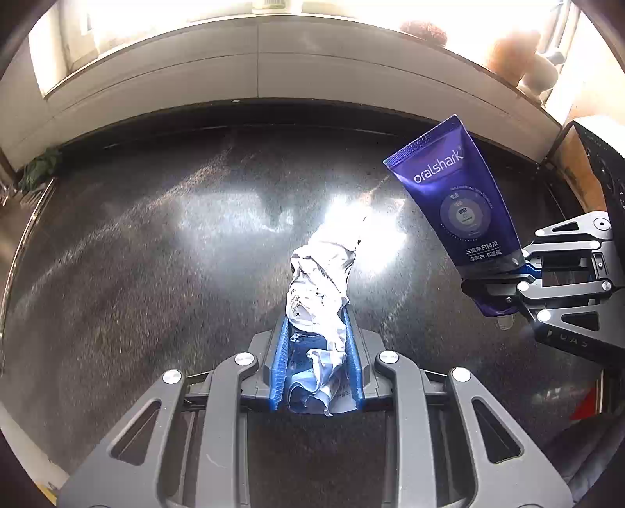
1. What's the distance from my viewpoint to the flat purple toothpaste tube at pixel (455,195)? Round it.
5 in
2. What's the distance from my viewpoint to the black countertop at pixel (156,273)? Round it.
7 in
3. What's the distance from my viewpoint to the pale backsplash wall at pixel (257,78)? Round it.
10 in
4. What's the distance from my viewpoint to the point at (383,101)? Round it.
12 in
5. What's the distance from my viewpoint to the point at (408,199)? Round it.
11 in
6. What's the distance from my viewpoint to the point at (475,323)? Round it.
8 in
